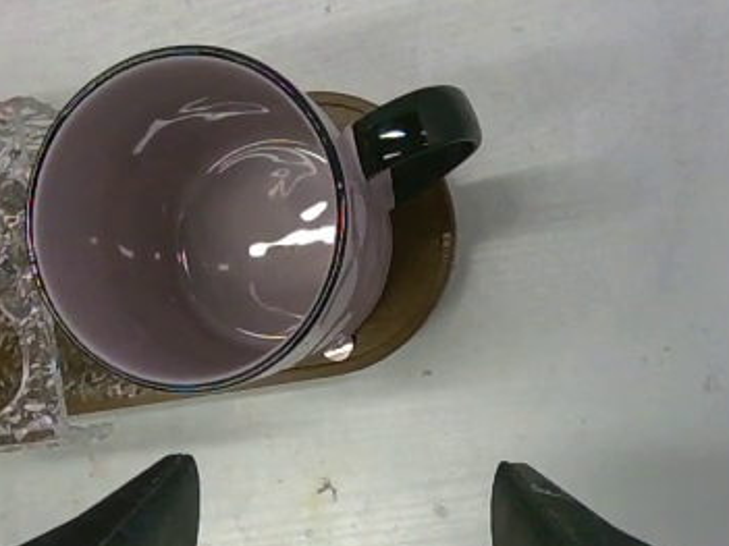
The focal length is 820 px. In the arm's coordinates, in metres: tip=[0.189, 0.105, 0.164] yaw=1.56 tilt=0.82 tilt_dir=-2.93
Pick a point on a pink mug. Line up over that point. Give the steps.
Pink mug: at (196, 212)
Where the gripper would land: (446, 393)
Error right in the picture ~ -0.083 m
Error up in the picture ~ 0.064 m
Picture right, in the arm's axes = (cos(yaw), sin(yaw)) = (cos(1.56), sin(1.56)) = (0.011, 1.000)
Picture up, in the arm's axes = (-sin(yaw), cos(yaw)) = (-1.000, 0.011)
Move = error right * picture right + error up * picture up = -0.083 * (0.011, 1.000) + 0.064 * (-1.000, 0.011) = (-0.065, -0.082) m
Goal = tip + move = (0.189, 0.105) + (-0.065, -0.082) = (0.124, 0.023) m
Length of the move = sqrt((-0.065)**2 + (-0.082)**2) = 0.105 m
Lined up already (within 0.02 m)? 0.105 >= 0.02, so no
